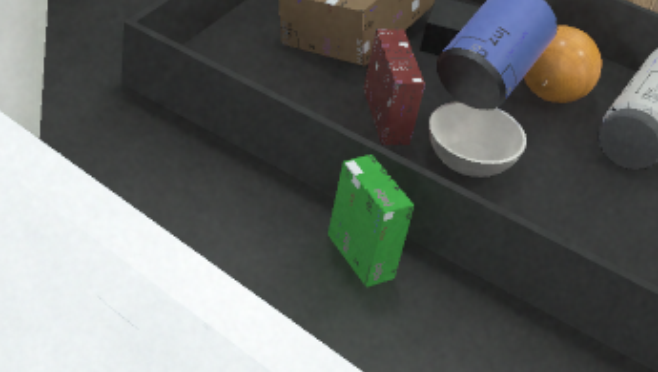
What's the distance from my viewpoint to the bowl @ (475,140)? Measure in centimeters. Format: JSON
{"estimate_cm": 113.1}
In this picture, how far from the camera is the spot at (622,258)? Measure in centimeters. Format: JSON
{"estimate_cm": 104.8}
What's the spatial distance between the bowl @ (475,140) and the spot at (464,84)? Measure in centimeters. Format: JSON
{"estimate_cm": 6.5}
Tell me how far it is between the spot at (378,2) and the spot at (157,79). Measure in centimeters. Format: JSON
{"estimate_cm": 23.9}
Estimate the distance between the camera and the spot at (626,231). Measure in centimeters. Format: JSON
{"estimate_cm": 107.5}
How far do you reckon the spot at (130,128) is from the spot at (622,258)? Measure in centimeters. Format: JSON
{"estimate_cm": 46.5}
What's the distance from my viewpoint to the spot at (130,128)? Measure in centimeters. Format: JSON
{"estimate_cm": 107.9}
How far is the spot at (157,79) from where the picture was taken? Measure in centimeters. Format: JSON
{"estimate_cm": 109.5}
